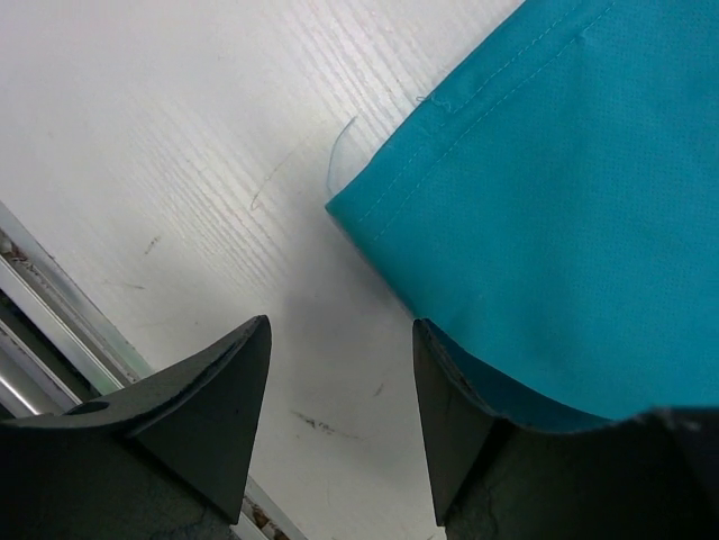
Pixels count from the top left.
- What distance is the surface at <408, 363> from the camera at? No need to be exact.
- 7 inches
- Say the depth of the surface at <60, 188>. No need to be exact.
- 6 inches
- Depth of the surface at <654, 235> from the viewer? No need to be exact.
- 6 inches
- For this image, determine the depth of the surface at <309, 30>. No need to be exact.
- 6 inches
